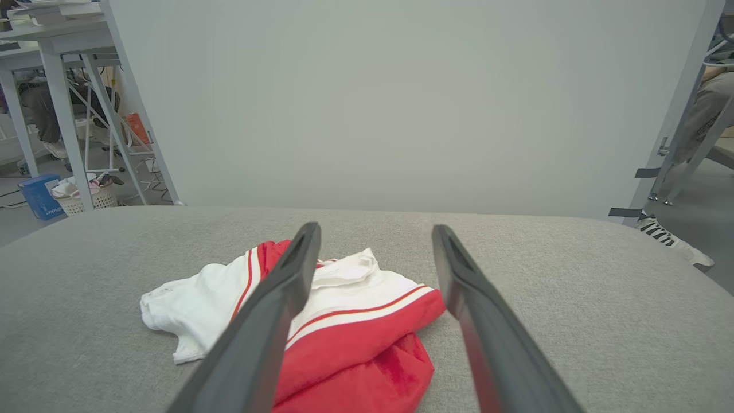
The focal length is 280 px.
what is distance between the surface at 175,221 and the surface at 522,278
[a] 0.521 meters
[b] 0.239 meters
Answer:
a
Camera-wise, the surface at 406,380 or the surface at 398,96, which is closer?
[a] the surface at 398,96
[b] the surface at 406,380
Answer:
b
What's the distance to the surface at 580,183 from the camera position?
[a] 0.587 meters
[b] 0.285 meters
[c] 1.208 meters
Answer:
a
